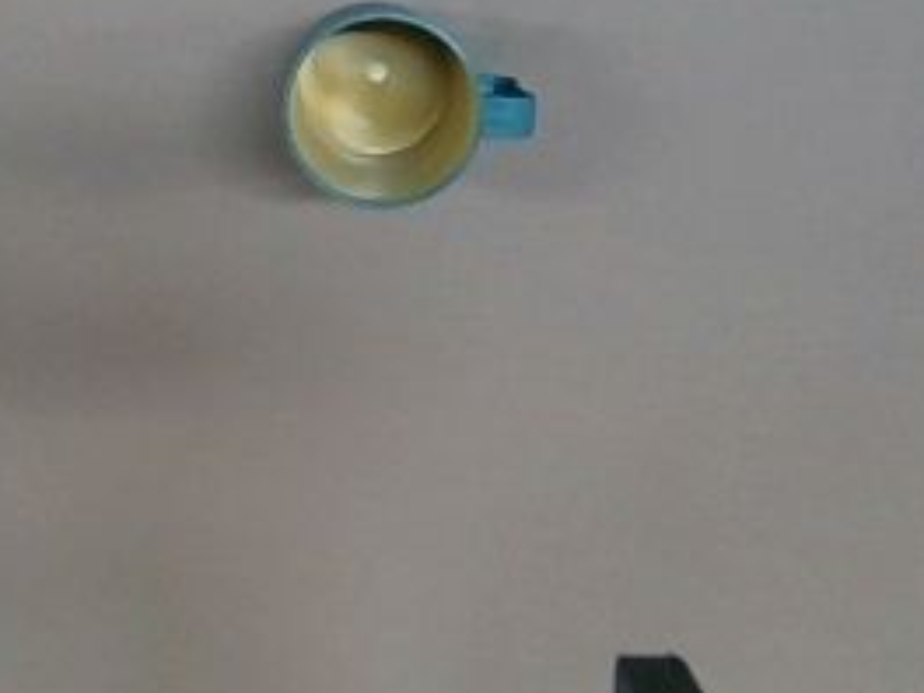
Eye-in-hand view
Looking at the cup at (386, 99), how wide is it? Round it.

0.10 meters

